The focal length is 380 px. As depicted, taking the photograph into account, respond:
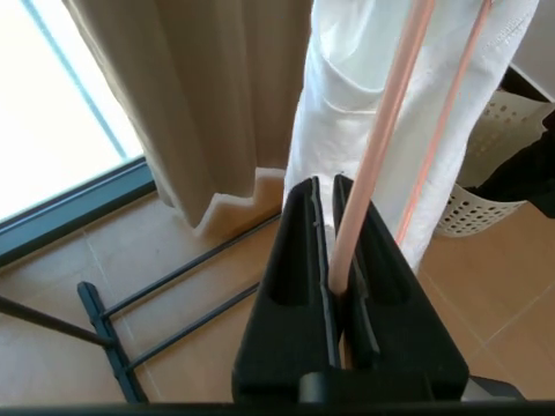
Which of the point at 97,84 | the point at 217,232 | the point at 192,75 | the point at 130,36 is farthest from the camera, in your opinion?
the point at 217,232

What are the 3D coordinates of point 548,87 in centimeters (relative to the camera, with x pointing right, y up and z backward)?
(102.3, 45.6, -135.2)

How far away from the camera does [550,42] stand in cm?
126.9

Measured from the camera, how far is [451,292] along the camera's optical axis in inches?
44.58

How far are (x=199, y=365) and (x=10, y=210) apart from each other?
2.377 feet

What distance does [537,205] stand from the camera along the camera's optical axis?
0.923 metres

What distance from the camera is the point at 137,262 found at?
117.2 cm

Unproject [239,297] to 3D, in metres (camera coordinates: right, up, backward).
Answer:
(-0.108, -0.261, -1.103)

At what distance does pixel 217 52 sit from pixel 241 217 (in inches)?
24.29

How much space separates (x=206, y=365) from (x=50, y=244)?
630 mm

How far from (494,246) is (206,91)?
103.2 centimetres

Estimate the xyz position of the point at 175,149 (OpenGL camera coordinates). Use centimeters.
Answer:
(-23.4, 13.5, -87.9)

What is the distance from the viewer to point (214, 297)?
3.659 ft

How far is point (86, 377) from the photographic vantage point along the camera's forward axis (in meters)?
1.038

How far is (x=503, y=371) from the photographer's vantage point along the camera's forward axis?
40.24 inches

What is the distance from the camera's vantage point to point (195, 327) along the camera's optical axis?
1071mm

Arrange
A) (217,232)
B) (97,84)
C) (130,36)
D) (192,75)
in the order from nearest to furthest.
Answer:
1. (130,36)
2. (192,75)
3. (97,84)
4. (217,232)

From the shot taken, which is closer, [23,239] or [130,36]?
[130,36]

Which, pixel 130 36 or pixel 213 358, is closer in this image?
pixel 130 36

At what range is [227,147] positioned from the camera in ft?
3.221

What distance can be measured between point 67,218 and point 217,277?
50.0 centimetres

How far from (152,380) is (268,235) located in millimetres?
522
